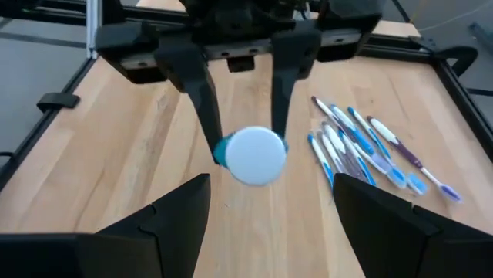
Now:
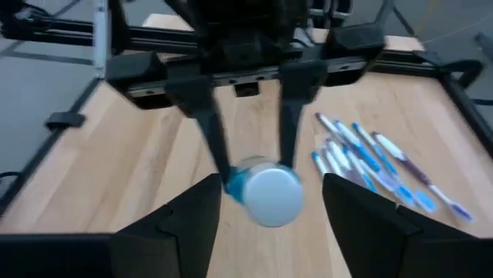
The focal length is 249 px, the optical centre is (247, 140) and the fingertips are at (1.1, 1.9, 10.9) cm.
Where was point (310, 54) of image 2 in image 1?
[303, 26]
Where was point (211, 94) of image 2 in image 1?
[202, 65]
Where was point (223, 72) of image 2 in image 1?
[215, 44]
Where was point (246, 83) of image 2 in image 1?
[239, 57]
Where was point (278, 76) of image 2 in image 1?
[271, 48]
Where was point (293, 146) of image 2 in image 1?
[285, 118]
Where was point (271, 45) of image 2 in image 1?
[263, 15]
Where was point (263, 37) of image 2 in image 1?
[255, 6]
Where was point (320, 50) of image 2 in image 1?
[314, 22]
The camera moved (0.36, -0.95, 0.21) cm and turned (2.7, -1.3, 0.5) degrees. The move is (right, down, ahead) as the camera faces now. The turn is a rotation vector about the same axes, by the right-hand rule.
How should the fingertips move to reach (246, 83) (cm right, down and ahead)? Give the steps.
Same point in image 1: (239, 57)
Lens distortion: small, but the shift is too small to rely on once the turn is undone
Estimated depth ≈ 18.8 cm
Right of the camera = (x - centre x) × depth / focal length = (246 - 247) × 18.8 / 249 = -0.1 cm
Down from the camera = (y - centre y) × depth / focal length = (83 - 140) × 18.8 / 249 = -4.3 cm
From the fingertips = (right, down, depth) - fingertips = (-0.1, -4.3, 18.8) - (1.1, 1.9, 10.9) = (-1.2, -6.2, 7.9) cm
If I closed now, would that point be between the fingertips? no
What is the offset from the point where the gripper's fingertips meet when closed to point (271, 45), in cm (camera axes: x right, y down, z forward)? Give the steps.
Same point in image 1: (263, 15)
Lens distortion: small, but the shift is too small to rely on once the turn is undone
Estimated depth ≈ 16.0 cm
Right of the camera = (x - centre x) × depth / focal length = (271 - 247) × 16.0 / 249 = 1.5 cm
Down from the camera = (y - centre y) × depth / focal length = (45 - 140) × 16.0 / 249 = -6.1 cm
From the fingertips = (right, down, depth) - fingertips = (1.5, -6.1, 16.0) - (1.1, 1.9, 10.9) = (0.4, -8.0, 5.1) cm
If I closed now, would that point be between the fingertips? no
